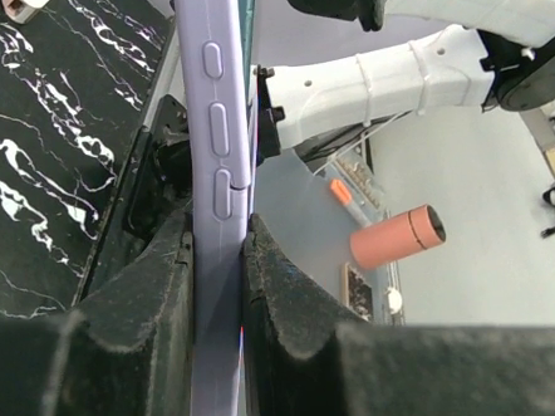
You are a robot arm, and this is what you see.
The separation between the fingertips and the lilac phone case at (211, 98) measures 51 millimetres.
